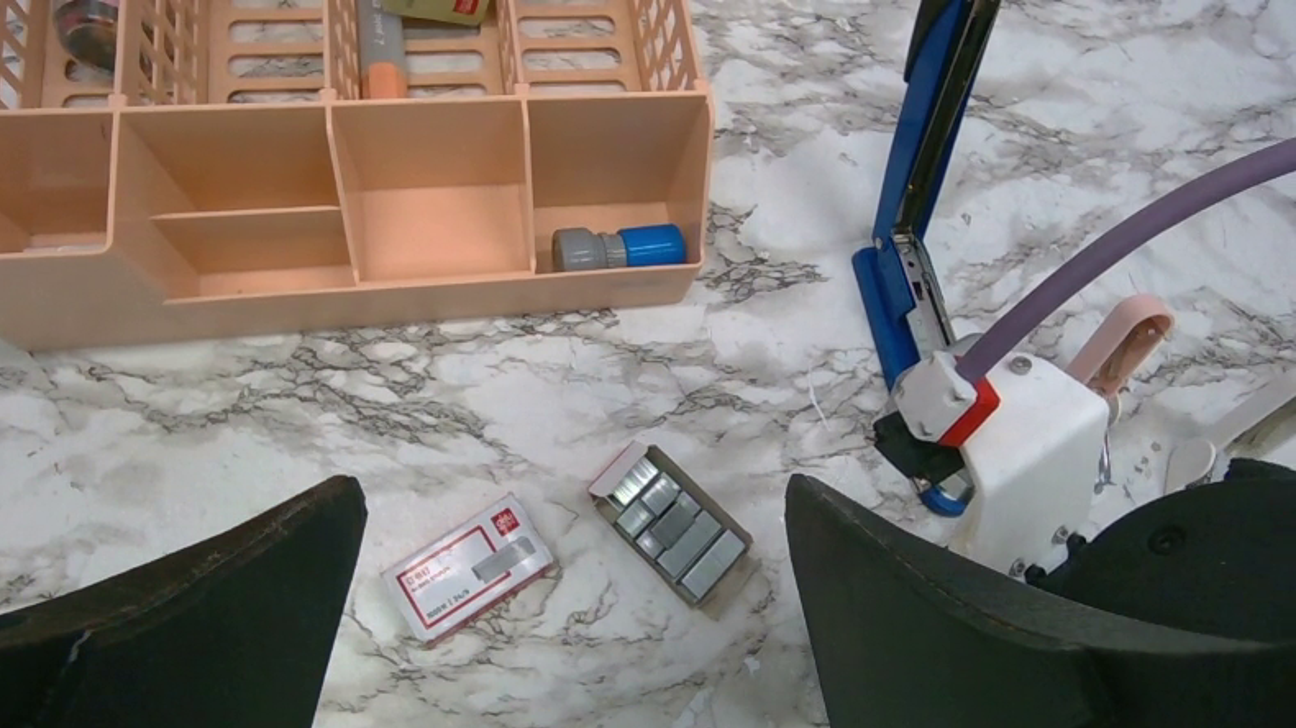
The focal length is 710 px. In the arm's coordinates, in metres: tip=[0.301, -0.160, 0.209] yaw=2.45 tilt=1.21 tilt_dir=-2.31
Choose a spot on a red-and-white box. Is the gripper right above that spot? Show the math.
Red-and-white box: pixel (486, 558)
Spot straight below the gripper: (533, 573)
Offset right in the image ≈ -0.021 m
Offset up in the image ≈ 0.006 m
Image right, in the arm's axes = (cos(yaw), sin(yaw)) = (cos(2.45), sin(2.45)) = (-0.770, 0.638)
Image up, in the arm's axes = (-sin(yaw), cos(yaw)) = (-0.638, -0.770)
Move = offset right * image right + offset up * image up = -0.021 * (-0.770, 0.638) + 0.006 * (-0.638, -0.770) = (0.012, -0.018) m
New position = tip + move = (0.301, -0.160) + (0.012, -0.018) = (0.313, -0.178) m
Length of the move = sqrt(0.012^2 + (-0.018)^2) = 0.022 m
Lined up (within 0.02 m)? 0.022 >= 0.02, so no
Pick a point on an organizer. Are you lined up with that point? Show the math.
Organizer: pixel (192, 197)
Spot straight below the gripper: (533, 573)
Offset right in the image ≈ -0.165 m
Offset up in the image ≈ 0.168 m
Image right, in the arm's axes = (cos(yaw), sin(yaw)) = (cos(2.45), sin(2.45)) = (-0.770, 0.638)
Image up, in the arm's axes = (-sin(yaw), cos(yaw)) = (-0.638, -0.770)
Move = offset right * image right + offset up * image up = -0.165 * (-0.770, 0.638) + 0.168 * (-0.638, -0.770) = (0.020, -0.235) m
New position = tip + move = (0.301, -0.160) + (0.020, -0.235) = (0.321, -0.395) m
Length of the move = sqrt(0.020^2 + (-0.235)^2) = 0.236 m
Lined up (within 0.02 m)? 0.236 >= 0.02, so no
